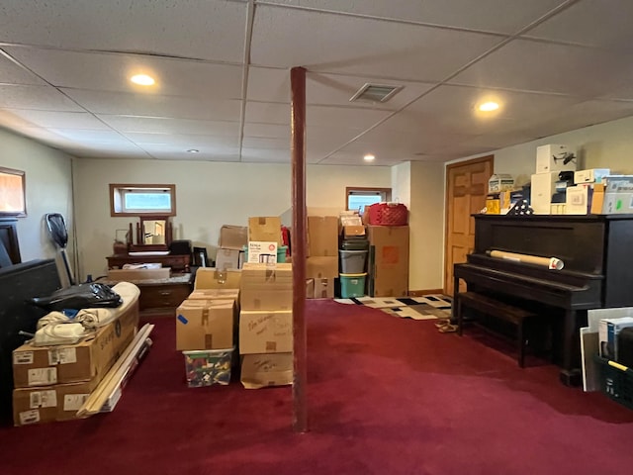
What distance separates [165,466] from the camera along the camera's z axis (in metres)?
1.79

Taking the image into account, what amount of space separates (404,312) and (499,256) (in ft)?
4.89

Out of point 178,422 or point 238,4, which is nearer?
point 238,4

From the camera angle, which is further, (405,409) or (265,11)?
(405,409)

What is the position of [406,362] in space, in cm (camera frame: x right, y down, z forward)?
(78, 108, 304)

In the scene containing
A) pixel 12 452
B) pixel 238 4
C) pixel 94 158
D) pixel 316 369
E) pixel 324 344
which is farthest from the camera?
pixel 94 158

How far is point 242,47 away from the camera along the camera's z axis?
176cm

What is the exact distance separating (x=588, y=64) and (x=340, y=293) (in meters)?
4.12

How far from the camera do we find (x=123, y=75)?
82.6 inches

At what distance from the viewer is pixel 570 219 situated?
2850 millimetres

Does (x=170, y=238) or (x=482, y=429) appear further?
(x=170, y=238)

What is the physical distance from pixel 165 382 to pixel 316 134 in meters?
2.65

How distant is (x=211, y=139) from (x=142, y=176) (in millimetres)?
2128

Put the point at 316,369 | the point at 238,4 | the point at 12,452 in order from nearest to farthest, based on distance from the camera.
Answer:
the point at 238,4 < the point at 12,452 < the point at 316,369

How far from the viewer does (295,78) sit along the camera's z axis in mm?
1993

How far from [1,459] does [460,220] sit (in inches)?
204

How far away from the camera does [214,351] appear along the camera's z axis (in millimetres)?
2615

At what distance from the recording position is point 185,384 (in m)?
2.64

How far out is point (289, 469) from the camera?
1763 mm

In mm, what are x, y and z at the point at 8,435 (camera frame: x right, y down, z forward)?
(-1773, 1141, 2021)

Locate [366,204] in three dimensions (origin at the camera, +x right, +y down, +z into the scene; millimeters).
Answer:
(900, -597, 6332)

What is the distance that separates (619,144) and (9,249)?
5.79 meters

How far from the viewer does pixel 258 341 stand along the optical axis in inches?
101
